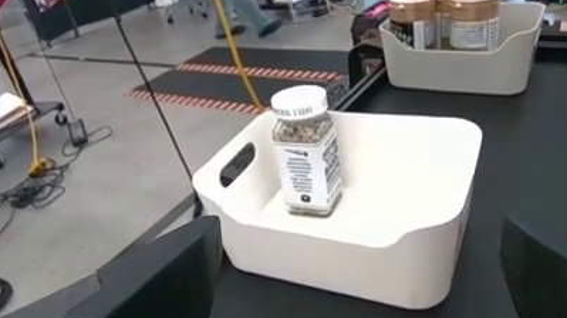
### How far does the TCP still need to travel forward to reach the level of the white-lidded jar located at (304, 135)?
~10.4 inches

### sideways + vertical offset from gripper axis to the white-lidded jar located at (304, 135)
0.9 inches left and 2.0 inches down

